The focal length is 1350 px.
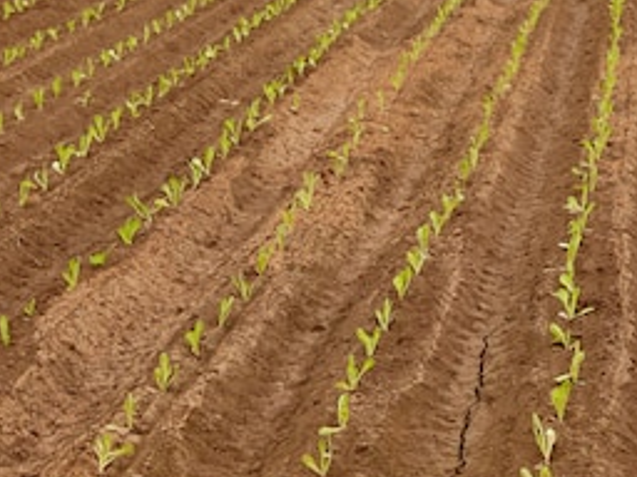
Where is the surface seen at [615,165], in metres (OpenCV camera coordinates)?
(2.04, -0.50, 9.18)

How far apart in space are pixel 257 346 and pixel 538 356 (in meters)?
1.37

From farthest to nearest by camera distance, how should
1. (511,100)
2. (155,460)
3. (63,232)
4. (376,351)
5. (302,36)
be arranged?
(302,36), (511,100), (63,232), (376,351), (155,460)

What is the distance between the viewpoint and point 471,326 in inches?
272

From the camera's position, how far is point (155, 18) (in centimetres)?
1386

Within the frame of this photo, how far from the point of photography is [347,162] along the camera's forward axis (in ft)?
30.9

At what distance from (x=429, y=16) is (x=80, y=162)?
5.77 meters

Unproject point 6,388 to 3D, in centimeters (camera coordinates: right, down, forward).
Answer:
(-143, 69, 632)

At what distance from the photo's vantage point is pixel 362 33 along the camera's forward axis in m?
13.2

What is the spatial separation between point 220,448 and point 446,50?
742 centimetres

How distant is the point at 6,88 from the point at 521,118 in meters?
4.26

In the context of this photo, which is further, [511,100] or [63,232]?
[511,100]

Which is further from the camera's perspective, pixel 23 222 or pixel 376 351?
pixel 23 222

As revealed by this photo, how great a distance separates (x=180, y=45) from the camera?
12.7 meters

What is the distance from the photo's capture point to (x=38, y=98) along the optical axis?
10.7 meters

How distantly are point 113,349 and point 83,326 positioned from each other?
244 millimetres

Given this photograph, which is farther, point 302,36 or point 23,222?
point 302,36

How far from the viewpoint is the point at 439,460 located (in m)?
5.65

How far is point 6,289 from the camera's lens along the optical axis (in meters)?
7.49

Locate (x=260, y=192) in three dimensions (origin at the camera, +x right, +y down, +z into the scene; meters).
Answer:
(-0.39, -0.31, 9.07)

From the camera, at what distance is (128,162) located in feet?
31.0

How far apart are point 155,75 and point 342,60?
1705 mm

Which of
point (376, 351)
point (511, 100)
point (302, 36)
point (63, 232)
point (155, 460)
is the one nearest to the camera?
point (155, 460)
